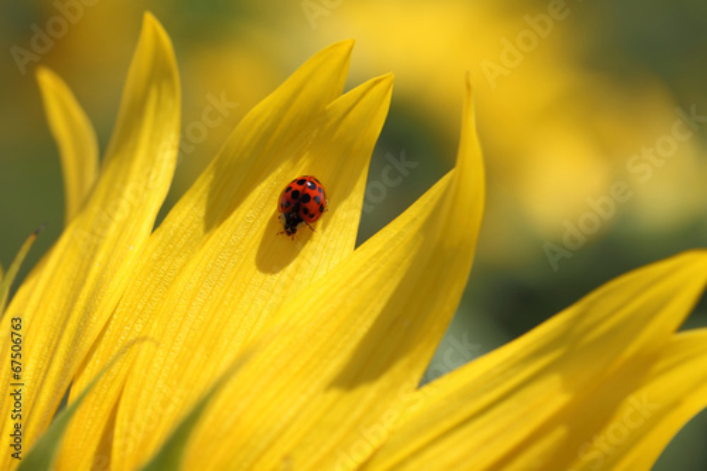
What's the camera depth reading for the red ladybug shell seen at x=301, y=202 (cm)? Round it.
14 centimeters.
What's the camera depth reading for the yellow petal seen at x=352, y=340 (cm)? Round it.
13 centimeters.
Width of the yellow petal seen at x=352, y=340 greater than 2.8 centimeters? Answer yes or no.
No.
